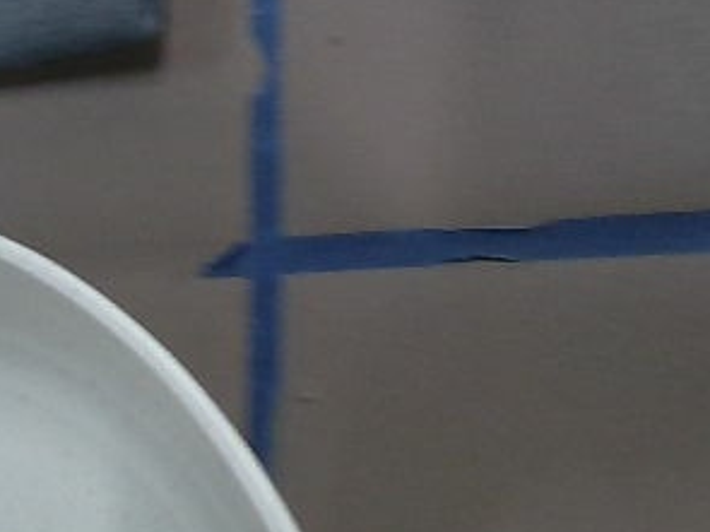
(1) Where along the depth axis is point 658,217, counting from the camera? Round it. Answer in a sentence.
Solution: Point 658,217 sits about 27 centimeters away.
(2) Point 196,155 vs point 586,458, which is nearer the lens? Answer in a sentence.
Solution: Point 586,458 is in front.
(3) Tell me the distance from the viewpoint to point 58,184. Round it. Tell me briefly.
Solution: Somewhere near 32 centimeters.
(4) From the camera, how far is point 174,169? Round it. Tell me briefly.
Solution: Estimated at 31 centimeters.
